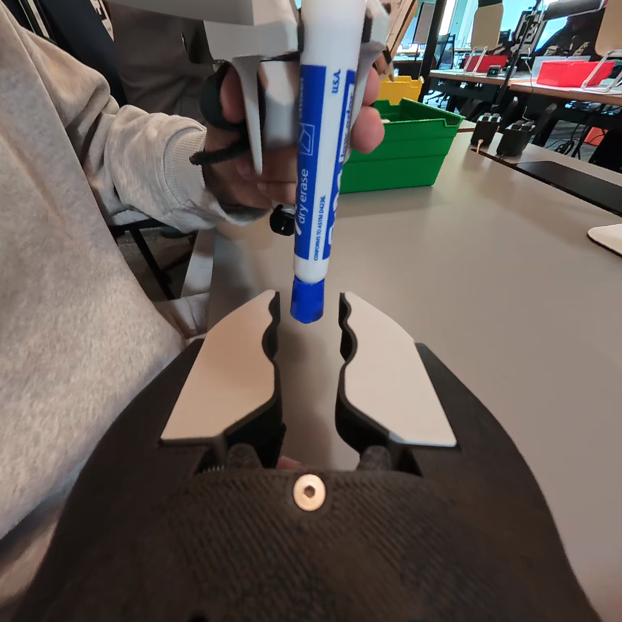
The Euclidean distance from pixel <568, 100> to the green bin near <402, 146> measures 197.8 centimetres.
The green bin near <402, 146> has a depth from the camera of 41.0 centimetres.
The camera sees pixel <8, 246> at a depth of 18.2 centimetres.
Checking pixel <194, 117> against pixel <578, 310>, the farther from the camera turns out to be pixel <194, 117>.
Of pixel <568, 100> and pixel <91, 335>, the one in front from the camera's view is pixel <91, 335>.
